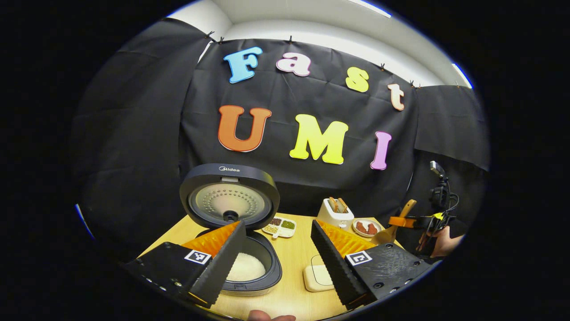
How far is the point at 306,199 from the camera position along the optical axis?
2.738 feet

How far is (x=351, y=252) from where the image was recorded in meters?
0.07

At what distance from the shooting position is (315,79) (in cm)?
74.5

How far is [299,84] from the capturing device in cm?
74.5

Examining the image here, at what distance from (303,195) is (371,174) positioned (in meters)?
0.49

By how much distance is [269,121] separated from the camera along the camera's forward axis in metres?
0.78

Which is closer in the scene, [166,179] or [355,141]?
[166,179]

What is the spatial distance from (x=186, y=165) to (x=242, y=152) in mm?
407

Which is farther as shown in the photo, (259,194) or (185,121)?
(185,121)

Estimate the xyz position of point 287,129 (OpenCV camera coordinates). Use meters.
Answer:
(0.016, -0.219, 0.793)

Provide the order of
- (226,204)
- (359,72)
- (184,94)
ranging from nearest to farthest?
(226,204), (184,94), (359,72)

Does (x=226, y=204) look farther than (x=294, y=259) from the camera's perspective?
No

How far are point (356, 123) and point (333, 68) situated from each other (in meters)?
0.47

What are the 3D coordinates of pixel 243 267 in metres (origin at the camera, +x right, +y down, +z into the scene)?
(-0.122, 0.354, 0.300)

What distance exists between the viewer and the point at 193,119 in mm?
706

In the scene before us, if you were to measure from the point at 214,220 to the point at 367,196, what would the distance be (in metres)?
0.92

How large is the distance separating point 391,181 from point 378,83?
2.838 feet

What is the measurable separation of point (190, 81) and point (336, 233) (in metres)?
1.05

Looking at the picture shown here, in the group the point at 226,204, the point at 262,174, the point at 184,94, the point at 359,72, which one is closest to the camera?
the point at 262,174

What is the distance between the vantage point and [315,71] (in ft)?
2.41

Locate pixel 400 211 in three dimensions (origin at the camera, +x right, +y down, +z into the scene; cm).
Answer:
(85.1, 40.4, 71.5)

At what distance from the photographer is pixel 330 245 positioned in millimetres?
88

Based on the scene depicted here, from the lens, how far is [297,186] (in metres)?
0.82
